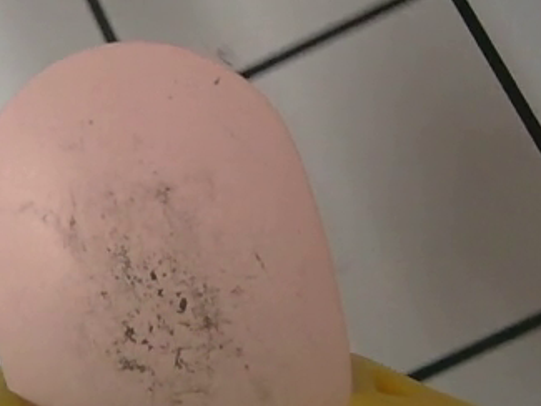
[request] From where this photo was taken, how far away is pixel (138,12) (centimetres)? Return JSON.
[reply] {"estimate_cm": 20.0}
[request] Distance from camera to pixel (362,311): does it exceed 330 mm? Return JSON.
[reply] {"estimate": false}
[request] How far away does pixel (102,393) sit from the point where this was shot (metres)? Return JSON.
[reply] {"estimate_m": 0.072}
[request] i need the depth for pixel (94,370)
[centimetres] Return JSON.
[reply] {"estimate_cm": 7.2}
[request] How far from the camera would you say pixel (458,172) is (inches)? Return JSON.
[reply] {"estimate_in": 7.9}
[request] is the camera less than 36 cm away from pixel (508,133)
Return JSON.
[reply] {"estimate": true}
